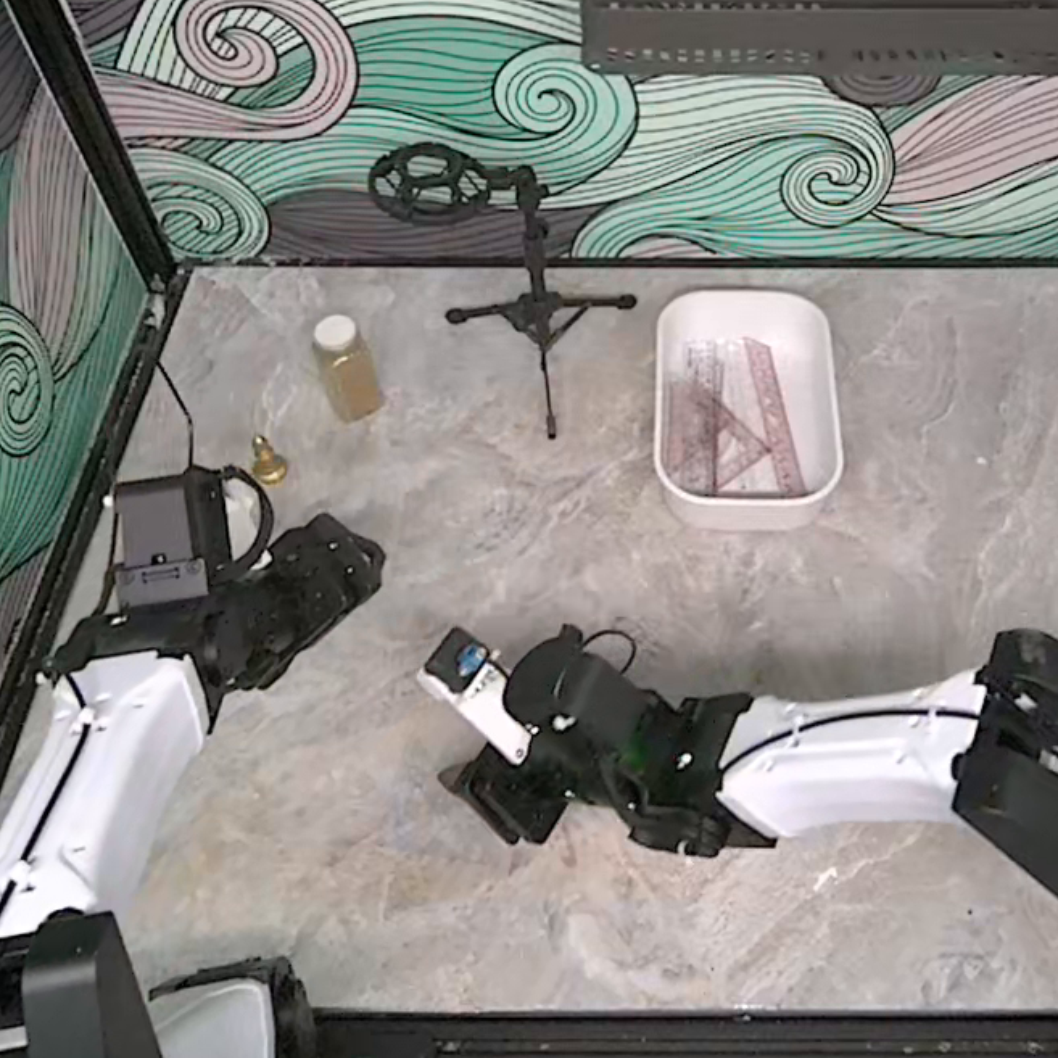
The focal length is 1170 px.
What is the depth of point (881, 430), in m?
1.10
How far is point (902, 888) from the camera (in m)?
0.84
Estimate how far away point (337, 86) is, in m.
1.12
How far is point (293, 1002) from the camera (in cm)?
67.6
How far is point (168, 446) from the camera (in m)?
1.09
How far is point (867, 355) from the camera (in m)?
1.17
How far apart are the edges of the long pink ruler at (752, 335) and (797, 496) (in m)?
0.18
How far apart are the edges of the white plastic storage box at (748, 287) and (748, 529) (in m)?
0.23
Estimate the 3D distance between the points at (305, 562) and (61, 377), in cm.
47.3
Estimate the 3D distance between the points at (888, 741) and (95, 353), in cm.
91.7
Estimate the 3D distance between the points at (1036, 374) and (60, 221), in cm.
94.3
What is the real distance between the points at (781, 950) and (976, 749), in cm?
38.6
